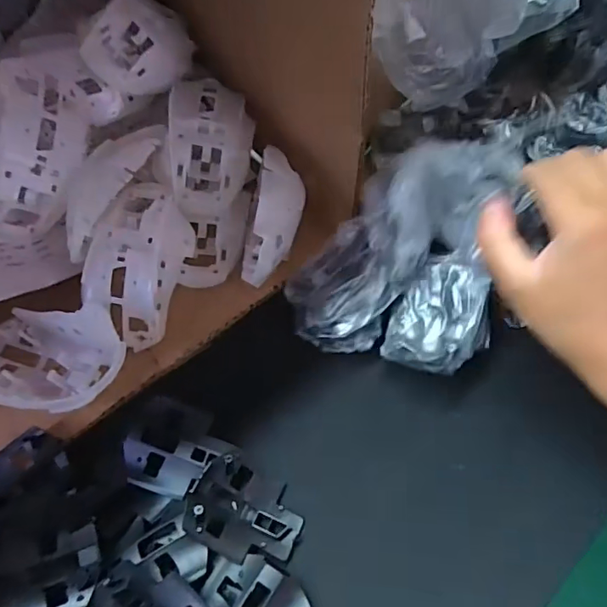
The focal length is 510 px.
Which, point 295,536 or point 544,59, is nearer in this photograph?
point 295,536

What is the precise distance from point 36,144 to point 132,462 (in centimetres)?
20.3

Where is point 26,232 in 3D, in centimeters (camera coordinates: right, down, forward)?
(-18.9, -4.9, 34.9)

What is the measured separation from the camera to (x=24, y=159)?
31.3 cm

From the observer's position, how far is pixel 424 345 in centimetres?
32.0

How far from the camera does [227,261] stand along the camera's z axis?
373 mm

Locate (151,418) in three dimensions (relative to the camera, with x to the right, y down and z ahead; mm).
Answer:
(-93, 70, 312)

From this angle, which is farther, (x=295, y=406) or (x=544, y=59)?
(x=544, y=59)

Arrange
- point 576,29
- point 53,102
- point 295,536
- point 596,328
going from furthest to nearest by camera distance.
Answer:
point 576,29 > point 53,102 > point 295,536 > point 596,328

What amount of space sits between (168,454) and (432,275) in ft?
0.65

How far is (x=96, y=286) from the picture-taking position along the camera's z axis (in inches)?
13.15

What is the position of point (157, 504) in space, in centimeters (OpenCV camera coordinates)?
(-8.4, 11.5, 29.3)

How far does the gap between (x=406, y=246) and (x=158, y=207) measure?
16.4 centimetres

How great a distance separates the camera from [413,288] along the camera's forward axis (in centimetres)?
33.3

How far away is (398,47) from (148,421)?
0.848 feet

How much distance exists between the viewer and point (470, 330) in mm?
305

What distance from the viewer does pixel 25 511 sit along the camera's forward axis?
0.29m

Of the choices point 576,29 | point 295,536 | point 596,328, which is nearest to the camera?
point 596,328

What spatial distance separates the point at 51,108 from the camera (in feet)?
1.06

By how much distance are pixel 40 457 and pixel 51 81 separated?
9.29 inches

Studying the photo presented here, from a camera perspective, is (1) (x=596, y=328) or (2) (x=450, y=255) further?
(2) (x=450, y=255)

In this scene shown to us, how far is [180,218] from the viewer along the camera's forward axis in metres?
0.35

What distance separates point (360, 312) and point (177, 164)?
0.536ft
